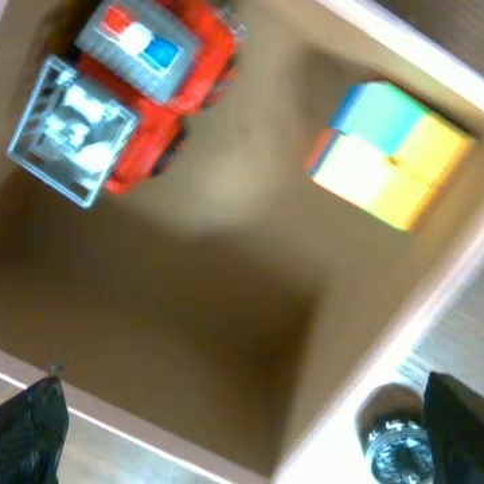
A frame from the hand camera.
Moving a pointer rightward across the image, is the multicoloured cube @ <391, 148> reached after the red toy truck @ <101, 132>?
1: yes
2: no
1
Left or right: which direction should I push the multicoloured cube @ <391, 148> to widen its gap from the photo's centre line?
1: left
2: right
2
Which side edge of the image, right or left, would the red toy truck @ <101, 132> reach first if pushed sideways along the shortest route out?
1: right
2: left
2
